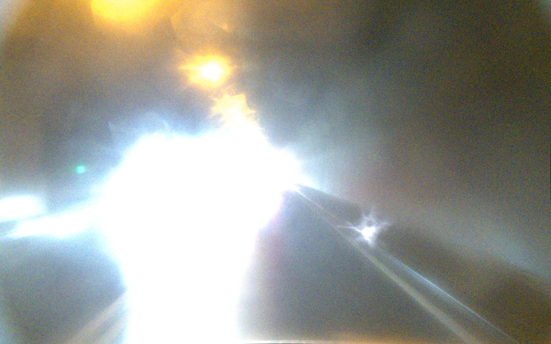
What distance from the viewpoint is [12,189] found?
12.4 meters

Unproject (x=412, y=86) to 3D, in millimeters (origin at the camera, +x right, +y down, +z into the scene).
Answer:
(3234, -1934, 11328)

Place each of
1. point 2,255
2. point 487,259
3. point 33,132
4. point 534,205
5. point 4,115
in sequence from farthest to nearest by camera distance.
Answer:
1. point 33,132
2. point 4,115
3. point 2,255
4. point 487,259
5. point 534,205

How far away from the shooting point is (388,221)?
12111mm

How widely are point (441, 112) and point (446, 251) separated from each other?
9.93 feet

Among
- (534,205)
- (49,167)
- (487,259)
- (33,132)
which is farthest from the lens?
(49,167)

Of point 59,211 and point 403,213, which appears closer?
point 403,213

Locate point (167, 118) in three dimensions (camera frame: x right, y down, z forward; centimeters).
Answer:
(-860, -371, 3545)

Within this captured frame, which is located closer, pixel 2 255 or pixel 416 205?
pixel 2 255

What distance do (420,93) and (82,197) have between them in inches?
712

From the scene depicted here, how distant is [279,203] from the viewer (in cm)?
3094

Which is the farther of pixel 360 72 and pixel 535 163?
pixel 360 72

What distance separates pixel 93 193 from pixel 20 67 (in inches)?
529

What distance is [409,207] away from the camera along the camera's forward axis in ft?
37.5

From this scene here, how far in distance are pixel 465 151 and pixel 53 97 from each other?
39.6 feet

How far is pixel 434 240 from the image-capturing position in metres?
8.96

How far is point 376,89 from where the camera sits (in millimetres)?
14087

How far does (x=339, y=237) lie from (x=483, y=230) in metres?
3.69

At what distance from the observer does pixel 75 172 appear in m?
22.2

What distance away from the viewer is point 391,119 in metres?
13.5

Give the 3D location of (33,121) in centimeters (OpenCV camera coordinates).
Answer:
(-718, -132, 1347)

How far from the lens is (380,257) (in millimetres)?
8127

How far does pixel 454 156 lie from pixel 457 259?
232 cm
